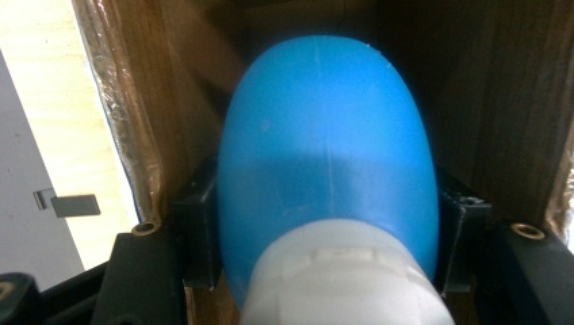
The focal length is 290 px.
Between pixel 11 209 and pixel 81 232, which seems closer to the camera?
pixel 81 232

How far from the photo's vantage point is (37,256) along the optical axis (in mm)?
1106

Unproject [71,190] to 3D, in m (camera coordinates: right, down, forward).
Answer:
(-0.205, 0.026, 0.276)

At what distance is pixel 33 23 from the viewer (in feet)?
0.748

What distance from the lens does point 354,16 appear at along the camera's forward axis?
0.207 meters

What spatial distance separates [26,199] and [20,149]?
0.188 m

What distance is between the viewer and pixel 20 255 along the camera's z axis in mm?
1108

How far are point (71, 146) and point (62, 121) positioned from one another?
0.023 meters

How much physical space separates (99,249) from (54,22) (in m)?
0.212

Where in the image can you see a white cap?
[339,285]

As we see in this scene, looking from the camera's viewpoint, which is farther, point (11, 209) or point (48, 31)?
point (11, 209)

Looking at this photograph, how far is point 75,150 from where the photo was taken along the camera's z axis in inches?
10.31

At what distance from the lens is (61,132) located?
0.256m

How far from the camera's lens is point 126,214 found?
0.283 m

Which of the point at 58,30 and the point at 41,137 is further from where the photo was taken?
the point at 41,137

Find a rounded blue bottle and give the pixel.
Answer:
[325, 148]

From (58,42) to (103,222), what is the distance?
0.538 feet

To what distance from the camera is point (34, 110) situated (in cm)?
25.1

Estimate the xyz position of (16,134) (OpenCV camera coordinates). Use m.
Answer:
(-0.879, -0.091, 0.948)
